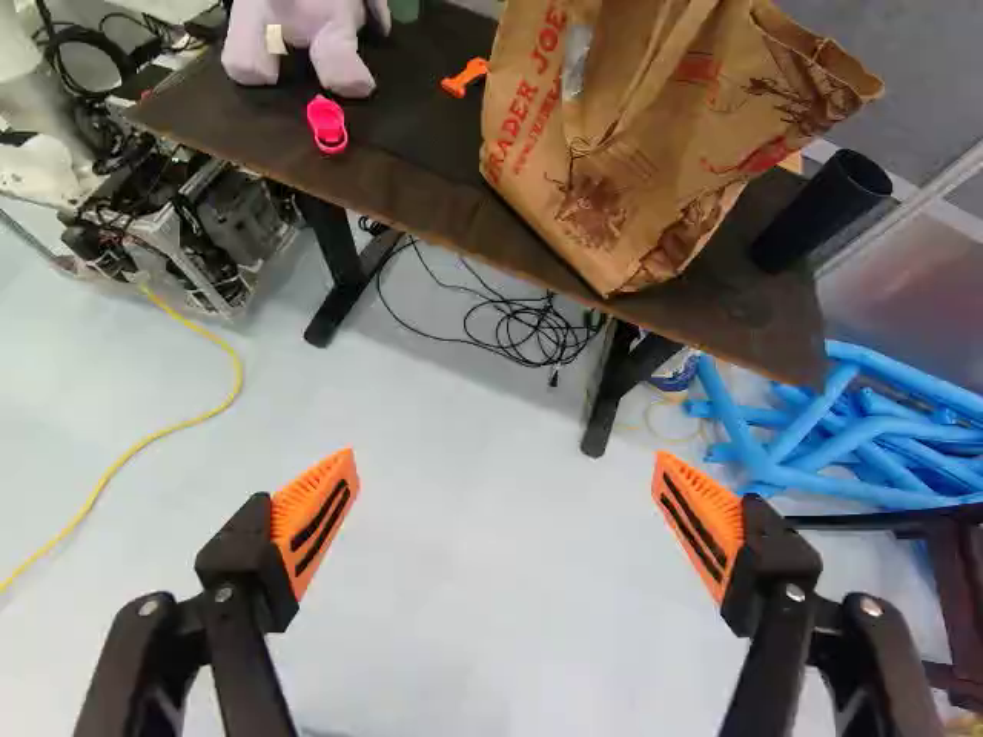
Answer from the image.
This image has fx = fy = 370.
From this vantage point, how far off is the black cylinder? 446 mm.
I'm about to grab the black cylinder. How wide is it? 75 mm.
